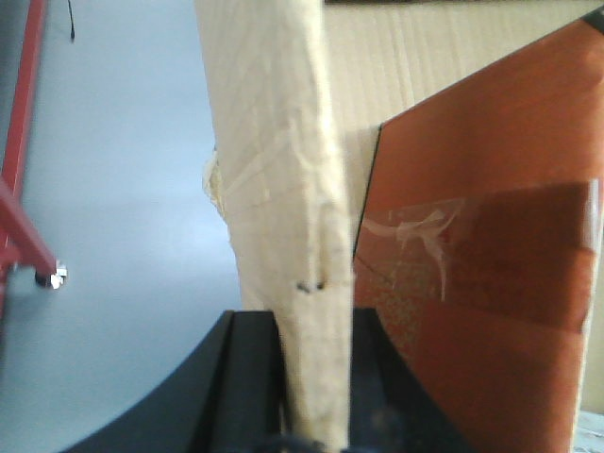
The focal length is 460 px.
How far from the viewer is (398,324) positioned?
245 millimetres

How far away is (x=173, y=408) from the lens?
7.3cm

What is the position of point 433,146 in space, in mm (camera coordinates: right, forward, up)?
(73, 237, 30)

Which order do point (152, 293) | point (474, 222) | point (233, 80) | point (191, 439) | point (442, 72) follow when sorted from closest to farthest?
point (191, 439) → point (233, 80) → point (474, 222) → point (442, 72) → point (152, 293)

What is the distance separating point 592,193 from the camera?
14.2 centimetres

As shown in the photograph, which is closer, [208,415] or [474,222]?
[208,415]

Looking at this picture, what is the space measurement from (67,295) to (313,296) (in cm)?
105.8

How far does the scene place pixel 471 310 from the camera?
191mm

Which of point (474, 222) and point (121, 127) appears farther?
point (121, 127)

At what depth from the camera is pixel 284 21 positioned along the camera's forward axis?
0.09 m

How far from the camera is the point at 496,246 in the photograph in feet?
0.59

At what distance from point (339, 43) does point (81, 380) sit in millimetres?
976

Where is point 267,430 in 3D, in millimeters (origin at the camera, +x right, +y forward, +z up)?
(-4, 73, -35)

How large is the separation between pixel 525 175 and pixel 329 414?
0.440 ft

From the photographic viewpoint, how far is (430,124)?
0.794 feet

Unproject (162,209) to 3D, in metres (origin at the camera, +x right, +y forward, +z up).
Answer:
(-0.286, 1.046, -0.008)

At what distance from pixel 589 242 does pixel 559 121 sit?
0.05 m

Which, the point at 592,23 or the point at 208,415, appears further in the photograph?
the point at 592,23

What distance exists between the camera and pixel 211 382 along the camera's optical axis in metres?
0.08

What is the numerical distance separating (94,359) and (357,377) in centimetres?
106.0

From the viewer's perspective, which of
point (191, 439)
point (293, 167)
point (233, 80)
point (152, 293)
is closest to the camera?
point (191, 439)

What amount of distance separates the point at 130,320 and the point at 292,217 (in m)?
1.01

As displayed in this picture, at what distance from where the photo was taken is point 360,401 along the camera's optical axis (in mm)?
76
